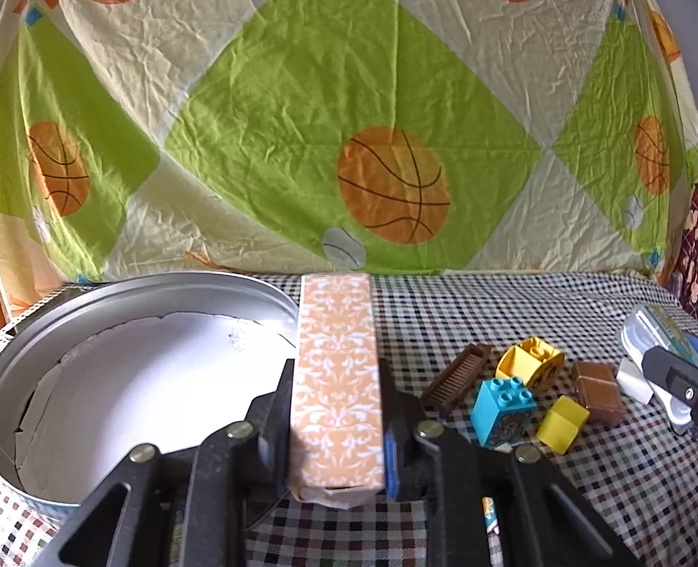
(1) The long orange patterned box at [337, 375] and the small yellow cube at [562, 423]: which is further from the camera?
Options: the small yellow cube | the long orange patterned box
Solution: the small yellow cube
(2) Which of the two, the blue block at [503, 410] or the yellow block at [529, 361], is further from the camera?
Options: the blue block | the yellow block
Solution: the yellow block
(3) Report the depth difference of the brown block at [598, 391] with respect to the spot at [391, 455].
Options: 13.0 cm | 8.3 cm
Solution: 13.0 cm
